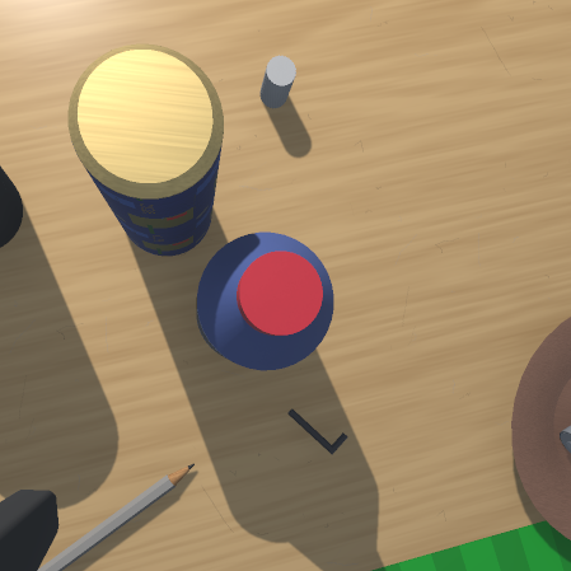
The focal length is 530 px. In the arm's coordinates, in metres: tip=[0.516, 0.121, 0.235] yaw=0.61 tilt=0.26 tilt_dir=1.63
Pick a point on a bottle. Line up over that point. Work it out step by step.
Bottle: at (265, 302)
Going straight down, the gripper lands at: (233, 393)
Offset right in the picture ≈ 0.002 m
Offset up in the picture ≈ 0.045 m
Picture right, in the arm's axes = (cos(yaw), sin(yaw)) = (cos(0.61), sin(0.61)) = (0.820, 0.573)
Picture up, in the arm's axes = (-sin(yaw), cos(yaw)) = (-0.573, 0.820)
Move = offset right × picture right + offset up × picture up = 0.002 × (0.820, 0.573) + 0.045 × (-0.573, 0.820) = (-0.024, 0.038) m
New position = tip + move = (0.516, 0.121) + (-0.024, 0.038) = (0.492, 0.159) m
Length of the move = √((-0.024)² + 0.038²) = 0.045 m
Lined up before moving (within 0.02 m)? 0.045 ≥ 0.02, so no
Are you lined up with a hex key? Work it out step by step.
Hex key: at (317, 434)
Going straight down, the gripper lands at: (233, 393)
Offset right in the picture ≈ 0.051 m
Offset up in the picture ≈ -0.025 m
Picture right, in the arm's axes = (cos(yaw), sin(yaw)) = (cos(0.61), sin(0.61)) = (0.820, 0.573)
Picture up, in the arm's axes = (-sin(yaw), cos(yaw)) = (-0.573, 0.820)
Move = offset right × picture right + offset up × picture up = 0.051 × (0.820, 0.573) + (-0.025) × (-0.573, 0.820) = (0.056, 0.009) m
New position = tip + move = (0.516, 0.121) + (0.056, 0.009) = (0.572, 0.130) m
Length of the move = √(0.056² + 0.009²) = 0.057 m
Lined up (within 0.02 m)? 0.057 ≥ 0.02, so no
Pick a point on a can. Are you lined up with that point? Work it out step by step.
Can: at (150, 143)
Going straight down, the gripper lands at: (233, 393)
Offset right in the picture ≈ -0.038 m
Offset up in the picture ≈ 0.098 m
Picture right, in the arm's axes = (cos(yaw), sin(yaw)) = (cos(0.61), sin(0.61)) = (0.820, 0.573)
Picture up, in the arm's axes = (-sin(yaw), cos(yaw)) = (-0.573, 0.820)
Move = offset right × picture right + offset up × picture up = -0.038 × (0.820, 0.573) + 0.098 × (-0.573, 0.820) = (-0.087, 0.059) m
New position = tip + move = (0.516, 0.121) + (-0.087, 0.059) = (0.429, 0.180) m
Length of the move = √((-0.087)² + 0.059²) = 0.105 m
Lined up (within 0.02 m)? 0.105 ≥ 0.02, so no
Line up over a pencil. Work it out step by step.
Pencil: at (106, 529)
Going straight down, the gripper lands at: (233, 393)
Offset right in the picture ≈ -0.073 m
Offset up in the picture ≈ -0.076 m
Picture right, in the arm's axes = (cos(yaw), sin(yaw)) = (cos(0.61), sin(0.61)) = (0.820, 0.573)
Picture up, in the arm's axes = (-sin(yaw), cos(yaw)) = (-0.573, 0.820)
Move = offset right × picture right + offset up × picture up = -0.073 × (0.820, 0.573) + (-0.076) × (-0.573, 0.820) = (-0.016, -0.104) m
New position = tip + move = (0.516, 0.121) + (-0.016, -0.104) = (0.500, 0.017) m
Length of the move = √((-0.016)² + (-0.104)²) = 0.105 m
Lined up before moving (within 0.02 m)? 0.105 ≥ 0.02, so no
